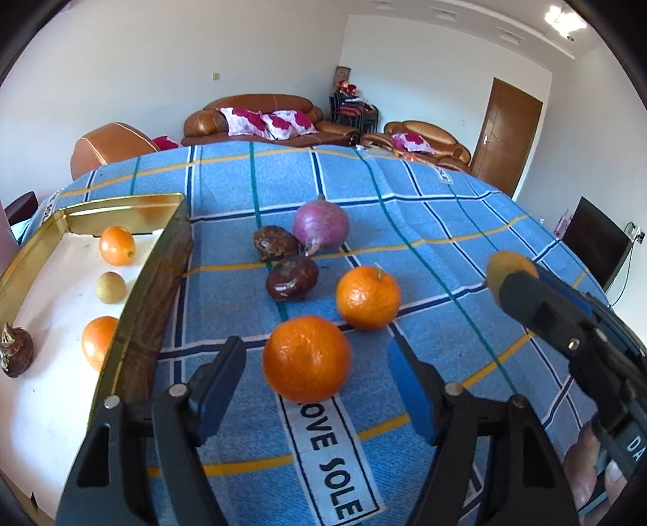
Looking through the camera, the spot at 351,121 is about three hundred twenty centimetres away.
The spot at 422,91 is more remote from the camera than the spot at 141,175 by two hundred fifty-eight centimetres.
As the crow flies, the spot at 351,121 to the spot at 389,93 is ninety-one centimetres.
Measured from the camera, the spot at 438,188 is thirty-four centimetres away.
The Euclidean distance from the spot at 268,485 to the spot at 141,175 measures thirty-three centimetres.
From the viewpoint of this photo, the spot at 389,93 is three hundred eight centimetres away.
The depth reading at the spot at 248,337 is sixteen centimetres.
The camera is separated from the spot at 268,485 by nine centimetres.
